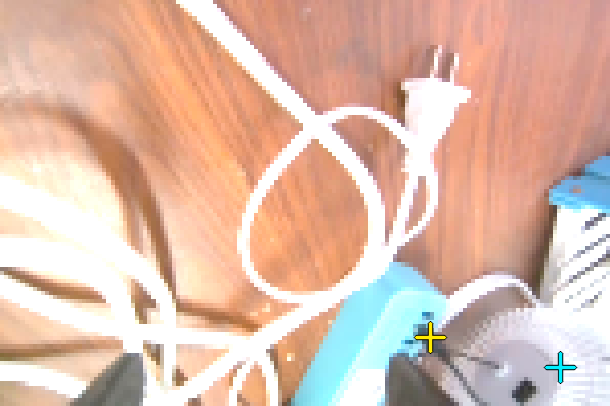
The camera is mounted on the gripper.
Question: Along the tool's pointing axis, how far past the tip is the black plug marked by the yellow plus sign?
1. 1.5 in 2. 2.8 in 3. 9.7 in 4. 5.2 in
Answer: 2

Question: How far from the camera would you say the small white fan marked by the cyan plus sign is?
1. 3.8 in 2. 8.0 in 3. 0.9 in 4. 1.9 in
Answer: 2

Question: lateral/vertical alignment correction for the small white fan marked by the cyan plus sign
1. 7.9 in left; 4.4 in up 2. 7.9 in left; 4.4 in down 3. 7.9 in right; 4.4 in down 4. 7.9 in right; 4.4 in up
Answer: 3

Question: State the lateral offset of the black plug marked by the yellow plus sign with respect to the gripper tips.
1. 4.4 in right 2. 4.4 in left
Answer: 1

